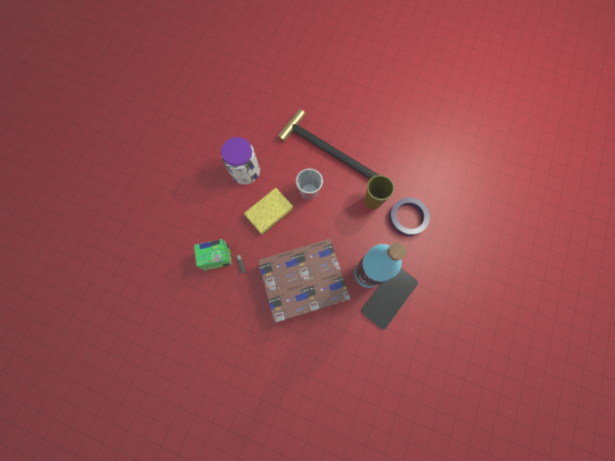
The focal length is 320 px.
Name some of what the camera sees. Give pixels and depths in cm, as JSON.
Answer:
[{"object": "box", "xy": [212, 254], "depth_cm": 80.4}, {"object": "sponge", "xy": [269, 211], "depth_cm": 88.0}, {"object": "jar", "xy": [240, 160], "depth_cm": 81.2}, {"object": "cup", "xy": [379, 190], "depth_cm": 89.0}]

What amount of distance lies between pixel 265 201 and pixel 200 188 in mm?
202

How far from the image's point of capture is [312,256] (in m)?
0.814

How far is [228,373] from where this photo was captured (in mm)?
799

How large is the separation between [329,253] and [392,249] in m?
0.264

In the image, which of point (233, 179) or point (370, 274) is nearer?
point (370, 274)

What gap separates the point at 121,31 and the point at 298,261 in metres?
0.996

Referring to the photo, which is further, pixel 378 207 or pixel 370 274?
pixel 378 207

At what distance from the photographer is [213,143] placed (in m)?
0.966

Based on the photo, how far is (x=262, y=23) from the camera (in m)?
1.083

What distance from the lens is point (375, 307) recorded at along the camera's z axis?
0.830 metres

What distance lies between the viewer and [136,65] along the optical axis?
1041 mm

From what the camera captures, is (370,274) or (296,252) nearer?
(370,274)

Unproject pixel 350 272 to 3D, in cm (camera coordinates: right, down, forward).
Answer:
(11.5, 11.2, 86.2)

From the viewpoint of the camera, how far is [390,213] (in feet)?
2.910

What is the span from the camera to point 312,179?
895 millimetres

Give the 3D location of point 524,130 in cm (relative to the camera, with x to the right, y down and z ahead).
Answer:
(65.4, -30.3, 97.1)

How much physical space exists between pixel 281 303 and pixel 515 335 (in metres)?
0.602
